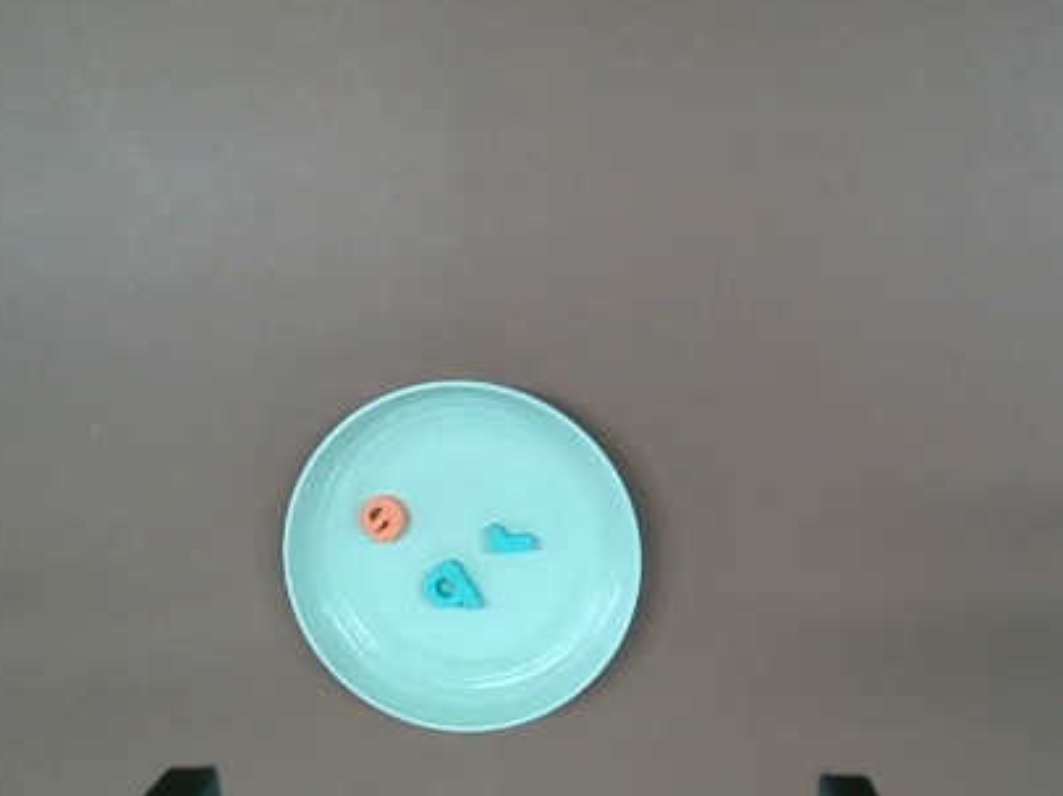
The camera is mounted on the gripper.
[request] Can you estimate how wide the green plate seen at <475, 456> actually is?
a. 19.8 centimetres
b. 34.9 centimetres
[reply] a. 19.8 centimetres
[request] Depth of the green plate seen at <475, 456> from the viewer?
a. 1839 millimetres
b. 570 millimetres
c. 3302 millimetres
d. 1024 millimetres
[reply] b. 570 millimetres
